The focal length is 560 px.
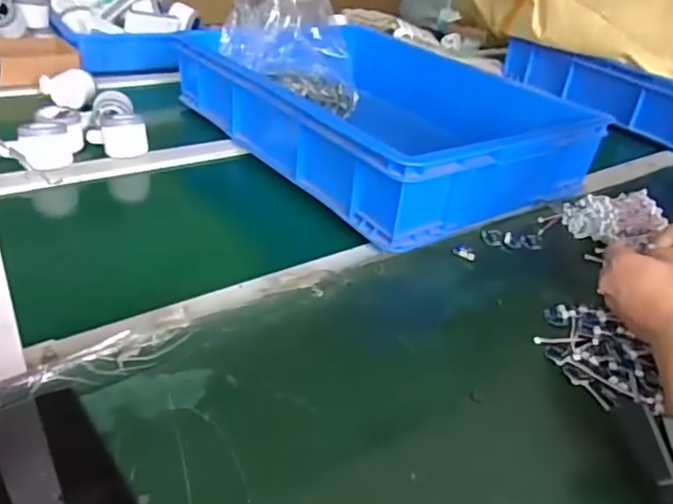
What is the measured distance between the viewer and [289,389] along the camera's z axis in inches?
17.89

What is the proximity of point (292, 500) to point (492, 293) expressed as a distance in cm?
33.6

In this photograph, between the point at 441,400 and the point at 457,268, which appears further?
the point at 457,268

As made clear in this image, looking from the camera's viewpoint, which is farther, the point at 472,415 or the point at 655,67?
the point at 655,67

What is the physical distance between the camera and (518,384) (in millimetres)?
503

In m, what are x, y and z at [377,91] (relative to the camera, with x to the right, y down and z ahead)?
(0.081, -0.317, 1.109)

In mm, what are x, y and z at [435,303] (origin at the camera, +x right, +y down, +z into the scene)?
(105, 55, 594)

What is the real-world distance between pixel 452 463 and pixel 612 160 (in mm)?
913

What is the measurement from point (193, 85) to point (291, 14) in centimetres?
20.2

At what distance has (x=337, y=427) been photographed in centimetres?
42.7

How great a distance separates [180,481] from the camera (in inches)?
15.26

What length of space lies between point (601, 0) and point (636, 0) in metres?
0.109

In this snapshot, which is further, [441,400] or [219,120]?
[219,120]

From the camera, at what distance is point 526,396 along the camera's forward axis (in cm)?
49.4

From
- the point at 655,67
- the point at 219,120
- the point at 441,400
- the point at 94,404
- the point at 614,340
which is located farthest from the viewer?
the point at 655,67

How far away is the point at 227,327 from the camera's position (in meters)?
0.501

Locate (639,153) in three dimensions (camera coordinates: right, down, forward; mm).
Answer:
(587, -192, 1084)

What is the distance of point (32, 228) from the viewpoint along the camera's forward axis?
74.1cm

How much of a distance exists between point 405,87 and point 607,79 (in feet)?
1.379

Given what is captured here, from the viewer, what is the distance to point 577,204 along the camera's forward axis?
29.84 inches

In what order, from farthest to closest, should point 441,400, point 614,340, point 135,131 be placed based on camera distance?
point 135,131, point 614,340, point 441,400

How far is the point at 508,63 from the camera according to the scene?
4.348 ft

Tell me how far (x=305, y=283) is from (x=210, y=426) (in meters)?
0.183
